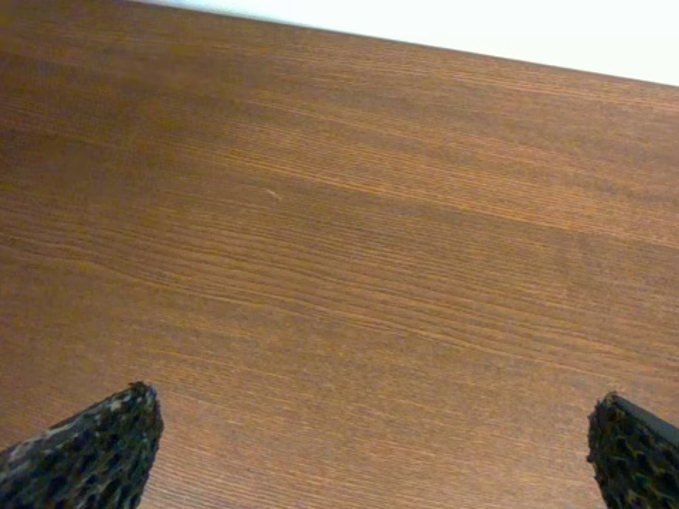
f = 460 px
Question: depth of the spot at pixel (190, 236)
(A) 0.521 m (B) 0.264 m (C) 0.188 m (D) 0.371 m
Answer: D

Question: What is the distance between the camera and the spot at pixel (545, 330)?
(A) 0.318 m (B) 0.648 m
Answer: A

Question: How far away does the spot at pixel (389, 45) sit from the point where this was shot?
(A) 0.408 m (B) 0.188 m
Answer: A

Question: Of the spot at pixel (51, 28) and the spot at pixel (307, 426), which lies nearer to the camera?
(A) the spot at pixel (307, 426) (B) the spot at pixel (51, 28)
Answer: A

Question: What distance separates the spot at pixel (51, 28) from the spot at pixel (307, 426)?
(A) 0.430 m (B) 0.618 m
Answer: A

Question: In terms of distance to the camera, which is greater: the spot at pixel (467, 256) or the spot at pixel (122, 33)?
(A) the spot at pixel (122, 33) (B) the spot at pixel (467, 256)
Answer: A

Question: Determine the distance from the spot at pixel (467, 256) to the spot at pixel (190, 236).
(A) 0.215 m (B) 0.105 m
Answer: A

